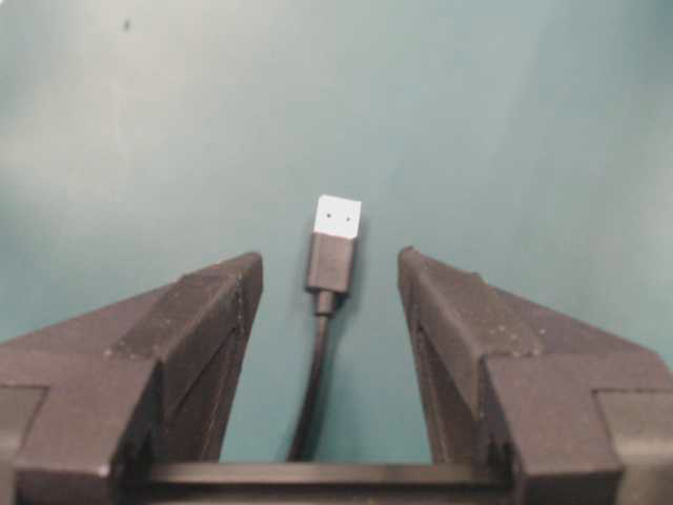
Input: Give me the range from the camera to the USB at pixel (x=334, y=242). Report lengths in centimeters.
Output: 16.8 centimeters
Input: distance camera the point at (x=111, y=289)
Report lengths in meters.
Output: 0.176 meters
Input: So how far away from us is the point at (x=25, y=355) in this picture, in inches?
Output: 3.3 inches
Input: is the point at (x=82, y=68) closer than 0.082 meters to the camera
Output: no
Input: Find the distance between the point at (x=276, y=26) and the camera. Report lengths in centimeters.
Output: 19.1 centimeters
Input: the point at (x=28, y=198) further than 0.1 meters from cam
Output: yes
